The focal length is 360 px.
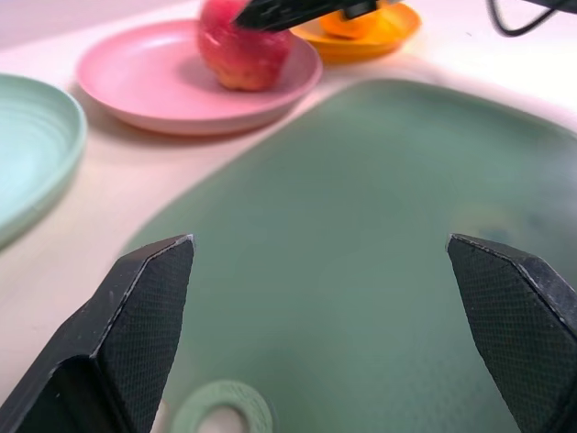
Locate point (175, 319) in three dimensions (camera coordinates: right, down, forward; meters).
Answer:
(-0.027, 0.025, 0.086)

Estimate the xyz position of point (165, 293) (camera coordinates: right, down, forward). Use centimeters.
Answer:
(-2.8, 1.7, 8.2)

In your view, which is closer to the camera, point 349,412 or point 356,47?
point 349,412

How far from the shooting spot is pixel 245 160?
0.787 ft

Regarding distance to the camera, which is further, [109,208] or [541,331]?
[109,208]

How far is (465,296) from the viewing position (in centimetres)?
9.1

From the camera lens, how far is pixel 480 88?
33.0cm

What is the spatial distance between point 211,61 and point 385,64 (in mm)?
178

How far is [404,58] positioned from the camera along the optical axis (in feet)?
1.235

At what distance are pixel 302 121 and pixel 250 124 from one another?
0.042m

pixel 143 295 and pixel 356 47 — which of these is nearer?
pixel 143 295

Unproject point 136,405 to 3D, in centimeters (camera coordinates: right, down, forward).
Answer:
(-2.8, 3.5, 6.6)

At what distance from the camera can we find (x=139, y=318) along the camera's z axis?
69mm

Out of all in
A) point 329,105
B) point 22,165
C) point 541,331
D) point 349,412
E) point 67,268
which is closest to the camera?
point 541,331

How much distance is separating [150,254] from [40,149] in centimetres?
20.9

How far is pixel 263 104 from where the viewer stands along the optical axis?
289mm

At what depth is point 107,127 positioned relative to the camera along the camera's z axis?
26.0cm

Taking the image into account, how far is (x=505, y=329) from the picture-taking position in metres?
0.075

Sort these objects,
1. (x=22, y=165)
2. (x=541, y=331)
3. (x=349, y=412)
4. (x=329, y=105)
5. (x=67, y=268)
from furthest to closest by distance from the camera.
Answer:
1. (x=329, y=105)
2. (x=22, y=165)
3. (x=67, y=268)
4. (x=349, y=412)
5. (x=541, y=331)

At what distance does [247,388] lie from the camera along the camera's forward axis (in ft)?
0.445

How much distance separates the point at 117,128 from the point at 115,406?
0.240 meters

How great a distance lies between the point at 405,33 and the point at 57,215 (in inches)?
15.18

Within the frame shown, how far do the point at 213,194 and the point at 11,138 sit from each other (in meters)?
0.150
